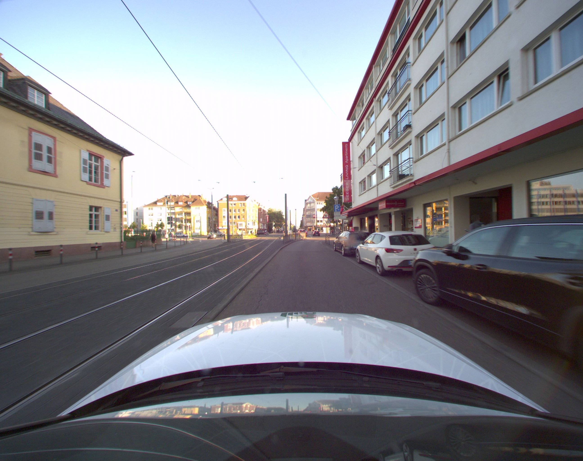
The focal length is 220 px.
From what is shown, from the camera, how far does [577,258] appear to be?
7.03 feet

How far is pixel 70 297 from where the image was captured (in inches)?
199

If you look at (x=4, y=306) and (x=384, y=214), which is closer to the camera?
(x=4, y=306)

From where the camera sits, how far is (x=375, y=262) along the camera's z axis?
7.70 meters

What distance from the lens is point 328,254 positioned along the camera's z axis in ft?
46.0

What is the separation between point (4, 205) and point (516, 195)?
23.5 metres

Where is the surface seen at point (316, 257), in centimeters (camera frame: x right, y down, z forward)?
(114, 158, 1216)

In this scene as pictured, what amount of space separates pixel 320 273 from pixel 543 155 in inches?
282

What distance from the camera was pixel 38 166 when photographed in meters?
13.6

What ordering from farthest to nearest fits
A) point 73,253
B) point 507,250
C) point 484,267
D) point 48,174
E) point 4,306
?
point 73,253 > point 48,174 > point 4,306 > point 484,267 > point 507,250

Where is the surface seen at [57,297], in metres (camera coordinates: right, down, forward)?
(-5.66, 1.60, 5.18)

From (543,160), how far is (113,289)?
1210 cm

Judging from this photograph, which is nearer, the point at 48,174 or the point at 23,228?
the point at 23,228

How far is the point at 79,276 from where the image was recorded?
774cm

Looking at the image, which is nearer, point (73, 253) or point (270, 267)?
point (270, 267)

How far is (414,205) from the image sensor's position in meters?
12.8

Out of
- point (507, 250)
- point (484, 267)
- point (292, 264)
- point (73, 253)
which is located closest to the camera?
point (507, 250)

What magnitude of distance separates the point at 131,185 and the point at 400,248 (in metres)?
28.0

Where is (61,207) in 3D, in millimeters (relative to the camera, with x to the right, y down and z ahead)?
(-15976, -1442, 14885)

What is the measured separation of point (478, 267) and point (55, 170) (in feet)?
73.3

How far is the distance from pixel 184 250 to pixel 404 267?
17682mm

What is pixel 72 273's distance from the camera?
8933 mm

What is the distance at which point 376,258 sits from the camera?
25.0 feet
